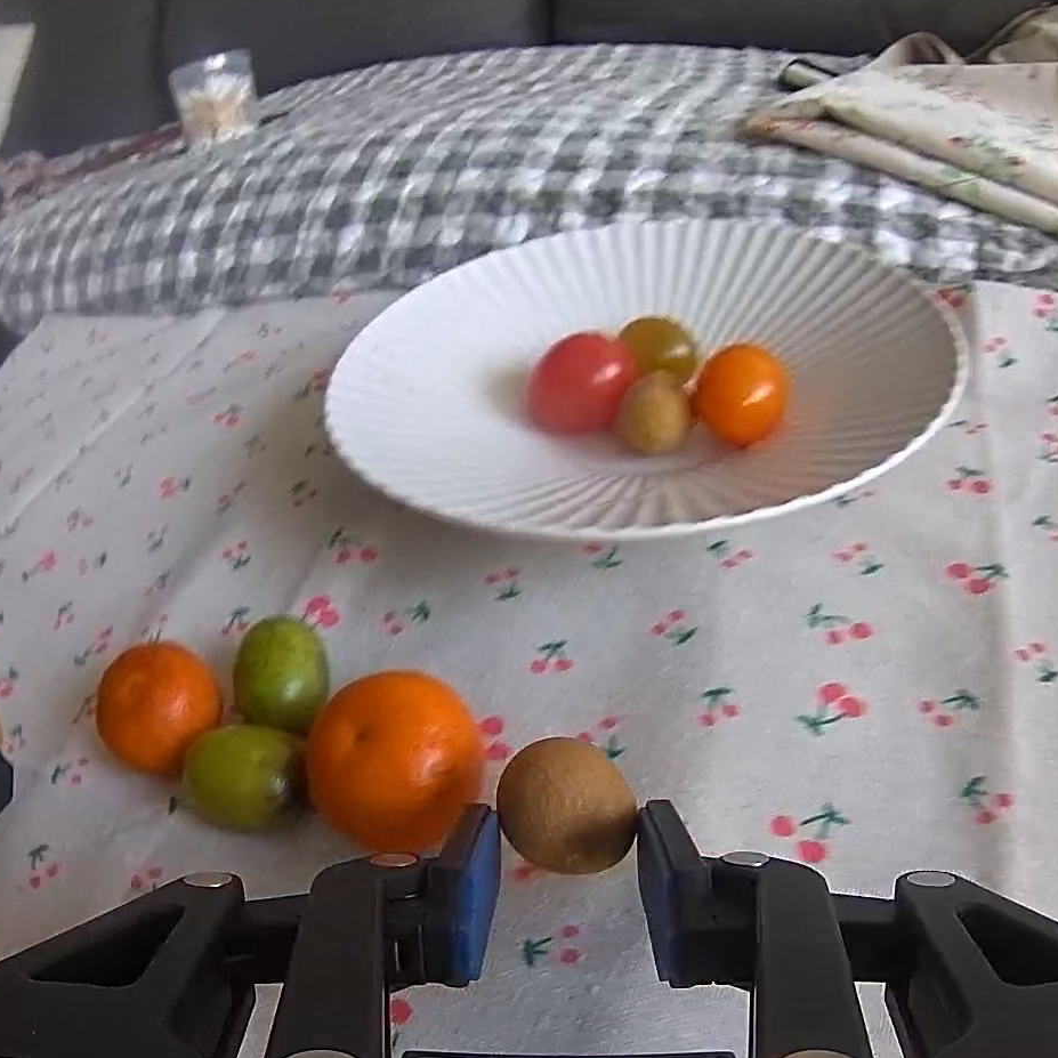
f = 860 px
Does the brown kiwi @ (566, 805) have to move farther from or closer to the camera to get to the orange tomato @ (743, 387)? Farther.
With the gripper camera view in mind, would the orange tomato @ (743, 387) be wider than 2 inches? Nope.
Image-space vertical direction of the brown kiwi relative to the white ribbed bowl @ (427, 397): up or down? Down.
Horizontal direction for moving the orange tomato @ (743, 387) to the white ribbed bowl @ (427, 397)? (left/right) Left.
